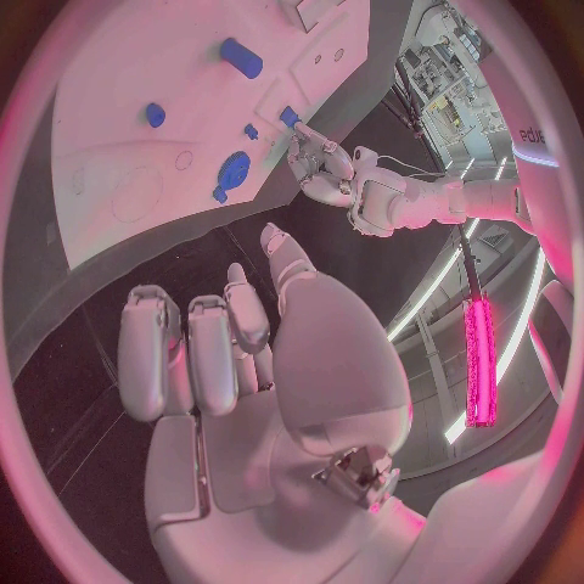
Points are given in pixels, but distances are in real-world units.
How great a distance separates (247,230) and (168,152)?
3.201ft

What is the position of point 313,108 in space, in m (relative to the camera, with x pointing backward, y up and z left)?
(-0.250, 0.296, -0.055)

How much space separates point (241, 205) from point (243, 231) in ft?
2.317

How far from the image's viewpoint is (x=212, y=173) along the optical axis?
0.212 metres

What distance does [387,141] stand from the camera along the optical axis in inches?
20.71

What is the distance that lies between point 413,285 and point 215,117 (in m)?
1.280

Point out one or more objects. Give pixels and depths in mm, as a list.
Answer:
- peg (291, 118): 203 mm

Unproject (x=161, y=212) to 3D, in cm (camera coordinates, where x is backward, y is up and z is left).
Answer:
(-17.9, 8.9, 17.4)

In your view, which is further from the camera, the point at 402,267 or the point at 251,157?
the point at 402,267

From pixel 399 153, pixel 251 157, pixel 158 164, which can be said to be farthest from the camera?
pixel 399 153

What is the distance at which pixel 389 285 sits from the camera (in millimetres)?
1000

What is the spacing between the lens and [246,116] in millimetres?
168

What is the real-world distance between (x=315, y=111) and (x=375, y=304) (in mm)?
1073

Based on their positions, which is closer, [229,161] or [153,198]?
[153,198]

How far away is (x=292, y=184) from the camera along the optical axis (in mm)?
599

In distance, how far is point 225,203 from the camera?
1.060ft

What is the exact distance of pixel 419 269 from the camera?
2.963ft

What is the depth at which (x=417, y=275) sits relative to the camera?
921mm
